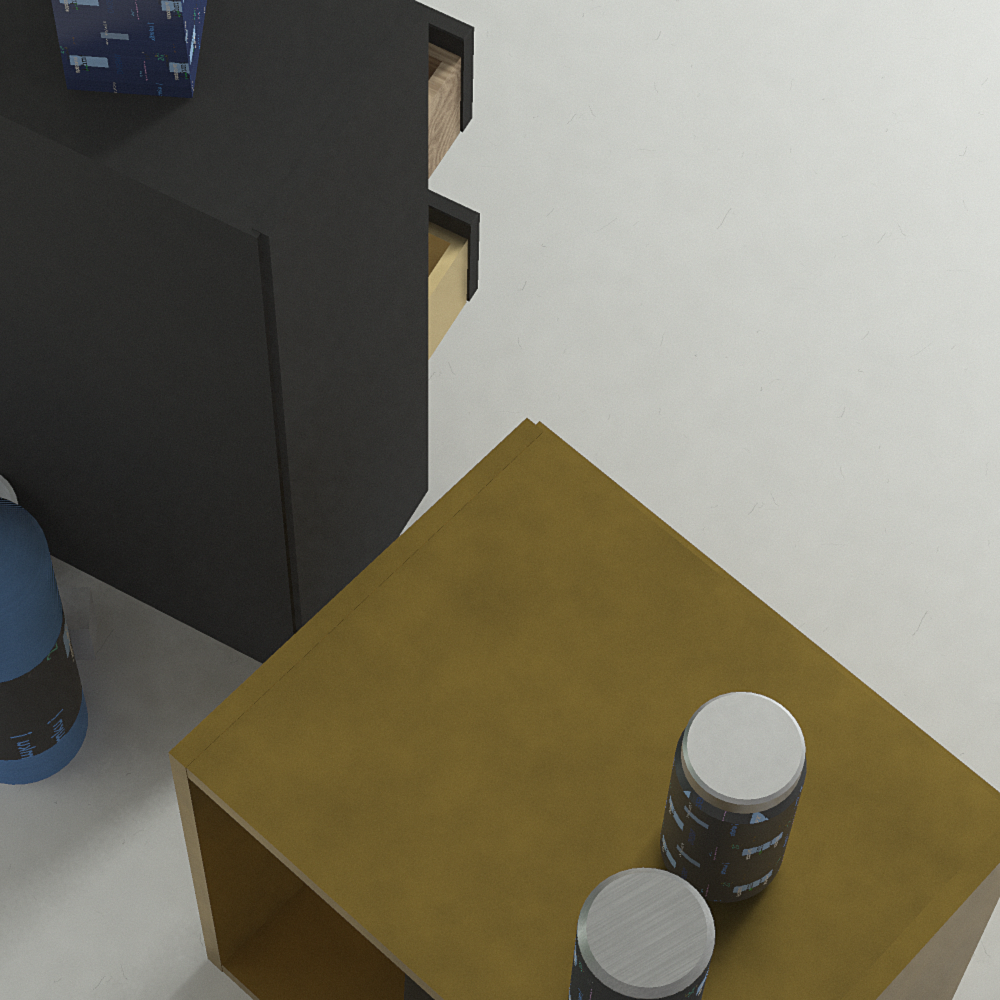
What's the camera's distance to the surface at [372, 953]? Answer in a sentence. It's 188 cm away.
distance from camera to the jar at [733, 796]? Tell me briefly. About 146 cm from the camera.
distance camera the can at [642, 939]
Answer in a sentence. It's about 144 cm away.
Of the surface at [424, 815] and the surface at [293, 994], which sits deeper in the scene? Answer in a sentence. The surface at [293, 994] is further.
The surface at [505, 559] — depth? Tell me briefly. Close to 167 cm.
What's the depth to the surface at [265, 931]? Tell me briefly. 189 cm.
